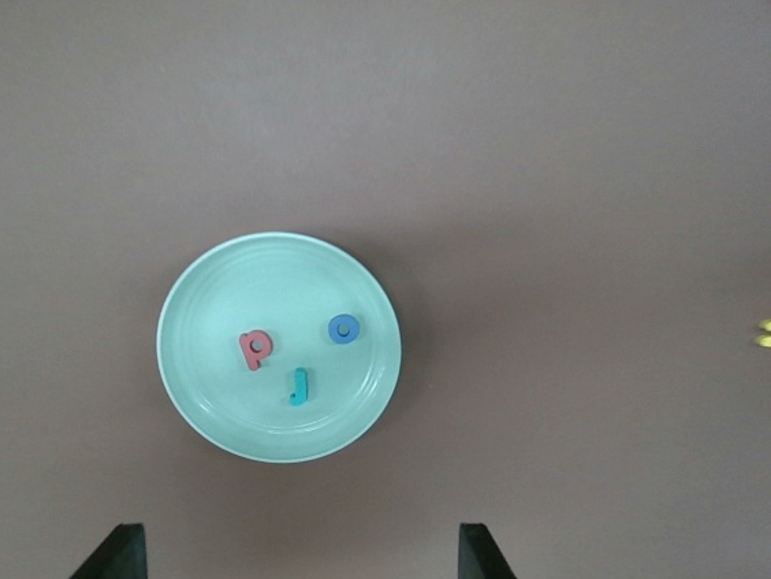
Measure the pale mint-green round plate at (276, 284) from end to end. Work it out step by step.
Physical size ≈ 19.5 cm
Opposite edges: (157, 347), (401, 347)
Apparent size = 401 - 157 = 244 px
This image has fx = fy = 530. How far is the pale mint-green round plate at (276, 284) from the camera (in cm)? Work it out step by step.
Distance from the camera = focal length × physical size / apparent size = 530 × 19.5 / 244 = 42.4 cm
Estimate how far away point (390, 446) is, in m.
0.482
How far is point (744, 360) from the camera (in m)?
0.468
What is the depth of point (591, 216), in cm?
42.7
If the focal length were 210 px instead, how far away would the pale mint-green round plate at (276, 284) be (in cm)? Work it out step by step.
Distance from the camera = focal length × physical size / apparent size = 210 × 19.5 / 244 = 16.8 cm
